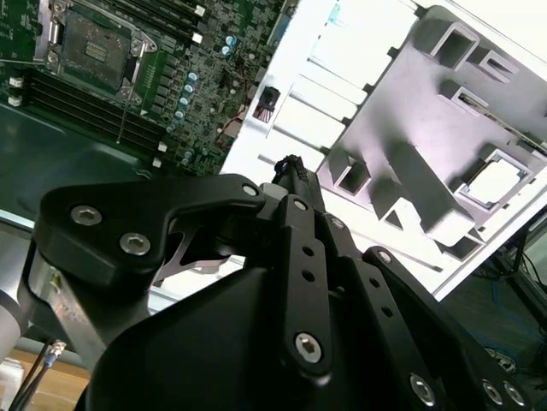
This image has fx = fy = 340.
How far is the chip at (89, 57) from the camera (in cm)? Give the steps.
Physical size ≈ 5.6 cm
Edges: (81, 79), (103, 27)
Size in pixels = √((103 − 81)² + (79 − 27)²) = 56 px
Distance from the camera = focal length × physical size ÷ size in pixels = 340 × 5.6 ÷ 56 = 34.0 cm
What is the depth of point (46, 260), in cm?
7.3
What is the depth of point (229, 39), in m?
0.302
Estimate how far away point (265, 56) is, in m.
0.315
